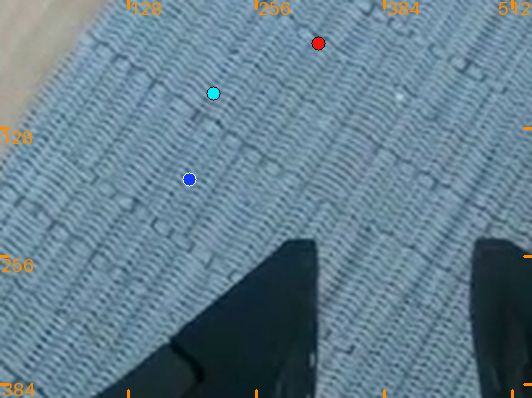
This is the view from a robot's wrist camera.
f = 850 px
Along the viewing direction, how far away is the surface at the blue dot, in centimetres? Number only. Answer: 15.6
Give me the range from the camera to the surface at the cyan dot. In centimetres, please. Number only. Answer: 15.8
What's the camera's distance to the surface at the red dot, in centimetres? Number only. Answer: 16.0
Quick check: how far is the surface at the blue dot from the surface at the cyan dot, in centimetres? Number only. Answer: 1.7
